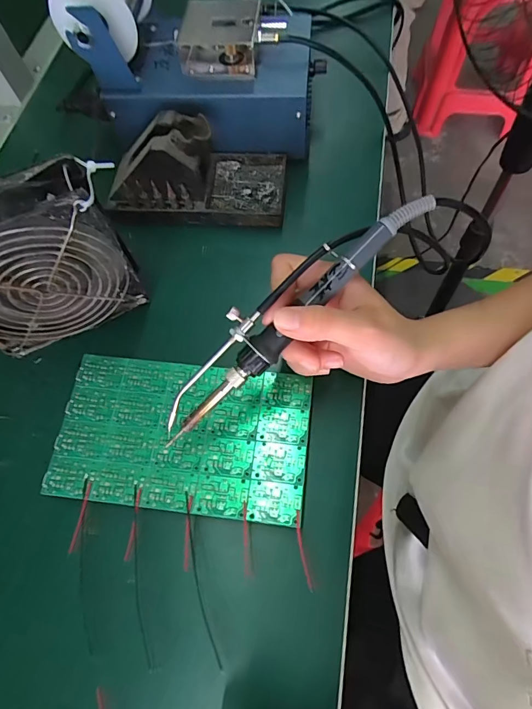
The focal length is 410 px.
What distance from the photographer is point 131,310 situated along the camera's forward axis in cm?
34.5

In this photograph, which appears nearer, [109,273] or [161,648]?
[161,648]

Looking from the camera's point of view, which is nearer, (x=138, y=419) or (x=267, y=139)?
(x=138, y=419)

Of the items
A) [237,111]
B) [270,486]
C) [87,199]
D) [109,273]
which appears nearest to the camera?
[87,199]

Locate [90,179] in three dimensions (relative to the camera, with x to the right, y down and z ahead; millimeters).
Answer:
(-111, -110, 259)

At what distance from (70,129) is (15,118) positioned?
5.9 centimetres

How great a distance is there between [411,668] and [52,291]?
435 mm

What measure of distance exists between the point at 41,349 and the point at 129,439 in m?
0.117

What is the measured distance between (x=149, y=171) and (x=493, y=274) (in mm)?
1188

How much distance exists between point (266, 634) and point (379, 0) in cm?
66.4

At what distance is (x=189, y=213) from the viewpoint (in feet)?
1.205

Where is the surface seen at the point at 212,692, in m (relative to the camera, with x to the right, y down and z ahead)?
(-0.032, 0.198, 0.241)

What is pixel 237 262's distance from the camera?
36.8cm

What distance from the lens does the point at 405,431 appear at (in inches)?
17.94

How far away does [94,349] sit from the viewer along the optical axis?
336mm

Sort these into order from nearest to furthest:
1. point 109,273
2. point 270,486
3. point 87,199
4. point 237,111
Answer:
point 87,199
point 270,486
point 109,273
point 237,111

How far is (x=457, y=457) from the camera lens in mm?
297

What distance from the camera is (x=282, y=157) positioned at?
0.389 m

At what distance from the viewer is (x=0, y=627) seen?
0.262 meters

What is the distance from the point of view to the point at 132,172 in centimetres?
34.5

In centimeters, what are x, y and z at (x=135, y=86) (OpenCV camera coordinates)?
(-11.2, -23.0, 35.4)

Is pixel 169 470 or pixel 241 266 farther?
pixel 241 266

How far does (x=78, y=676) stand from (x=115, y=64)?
439 millimetres
